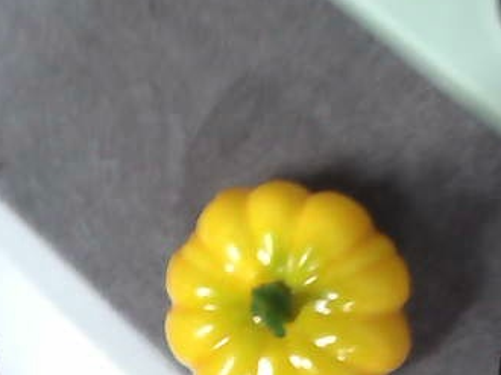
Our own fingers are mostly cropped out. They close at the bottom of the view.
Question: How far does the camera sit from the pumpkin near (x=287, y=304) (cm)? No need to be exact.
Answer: The scene depth at the pumpkin near (x=287, y=304) is 21 cm.

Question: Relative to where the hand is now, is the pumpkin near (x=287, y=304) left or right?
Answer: The lateral correction needed for the pumpkin near (x=287, y=304) is to the right.

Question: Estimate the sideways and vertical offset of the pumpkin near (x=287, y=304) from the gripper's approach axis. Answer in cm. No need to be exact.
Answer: The sideways and vertical offset from the gripper's axis to the pumpkin near (x=287, y=304) is 1 cm right and 3 cm down.

